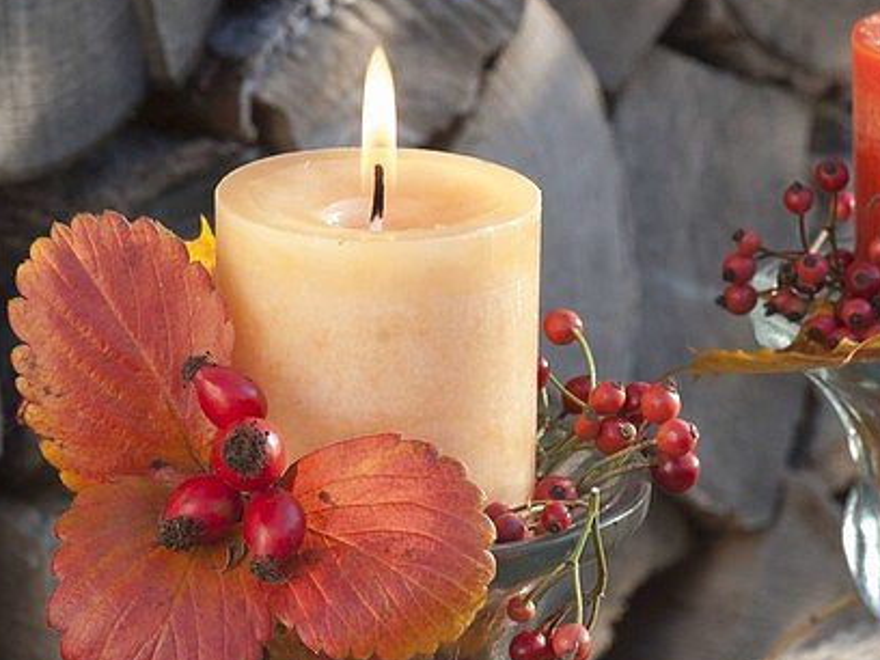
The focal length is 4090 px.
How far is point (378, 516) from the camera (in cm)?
88.2
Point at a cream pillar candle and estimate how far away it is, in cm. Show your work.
Location: (389, 298)
Opposite edges: (242, 167), (531, 436)
Size in the image = √((531 - 242)² + (436 - 167)²) = 395 px
Real size ≈ 8.7 cm
Depth = focal length × real size / size in the image = 4090 × 8.7 / 395 = 90.1 cm
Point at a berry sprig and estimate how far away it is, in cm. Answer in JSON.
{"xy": [587, 484], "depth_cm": 94.3}
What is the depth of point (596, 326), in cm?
152.6
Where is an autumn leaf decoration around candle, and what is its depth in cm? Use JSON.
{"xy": [214, 495], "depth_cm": 88.4}
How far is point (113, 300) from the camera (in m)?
0.901
